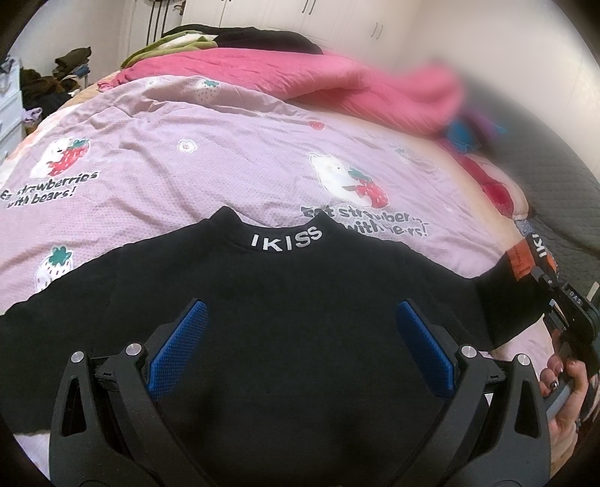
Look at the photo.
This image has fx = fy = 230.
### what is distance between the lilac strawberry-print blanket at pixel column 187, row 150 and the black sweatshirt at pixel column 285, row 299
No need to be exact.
about 11 inches

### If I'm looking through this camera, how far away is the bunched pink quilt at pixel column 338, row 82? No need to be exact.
about 27 inches

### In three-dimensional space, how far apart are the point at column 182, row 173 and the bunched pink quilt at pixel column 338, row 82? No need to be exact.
about 26 inches

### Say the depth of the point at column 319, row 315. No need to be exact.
about 9 inches

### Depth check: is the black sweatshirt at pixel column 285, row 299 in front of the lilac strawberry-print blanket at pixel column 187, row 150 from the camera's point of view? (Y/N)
Y

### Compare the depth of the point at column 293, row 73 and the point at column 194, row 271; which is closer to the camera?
the point at column 194, row 271

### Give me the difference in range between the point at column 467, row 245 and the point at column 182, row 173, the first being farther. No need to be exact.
about 4 inches

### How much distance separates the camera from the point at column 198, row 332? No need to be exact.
about 4 inches

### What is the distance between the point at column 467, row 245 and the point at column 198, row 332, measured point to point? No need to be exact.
about 20 inches

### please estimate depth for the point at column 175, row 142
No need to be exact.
about 13 inches

